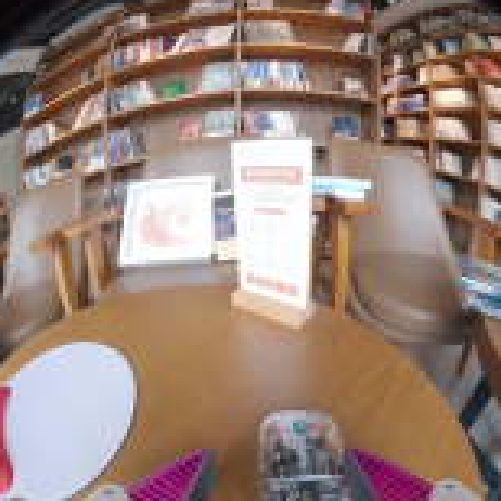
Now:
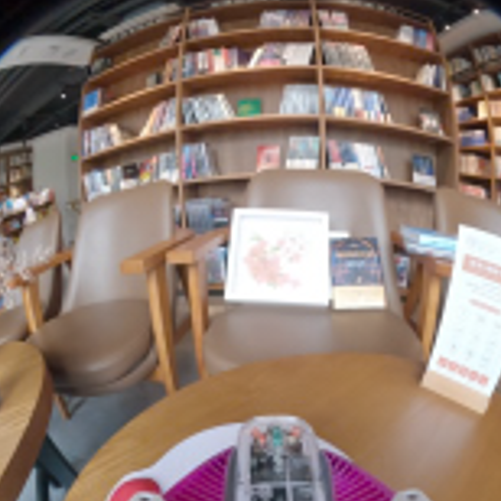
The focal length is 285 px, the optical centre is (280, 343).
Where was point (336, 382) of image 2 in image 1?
[153, 308]
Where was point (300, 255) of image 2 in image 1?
[187, 216]
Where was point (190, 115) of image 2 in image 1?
[115, 104]
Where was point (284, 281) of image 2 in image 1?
[173, 242]
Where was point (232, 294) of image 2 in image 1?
[127, 259]
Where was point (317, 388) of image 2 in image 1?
[134, 315]
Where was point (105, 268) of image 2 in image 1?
[32, 254]
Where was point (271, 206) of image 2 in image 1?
[164, 176]
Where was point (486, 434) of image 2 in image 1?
[293, 346]
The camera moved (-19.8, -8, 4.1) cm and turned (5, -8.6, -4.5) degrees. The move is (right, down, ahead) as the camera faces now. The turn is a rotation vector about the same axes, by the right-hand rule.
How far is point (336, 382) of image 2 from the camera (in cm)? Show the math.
Match in image 1: (153, 308)
Lens distortion: too large to triangulate
Depth ≈ 37.4 cm
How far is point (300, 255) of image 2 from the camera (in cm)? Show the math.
Match in image 1: (187, 216)
Lens distortion: too large to triangulate
Depth ≈ 81.7 cm
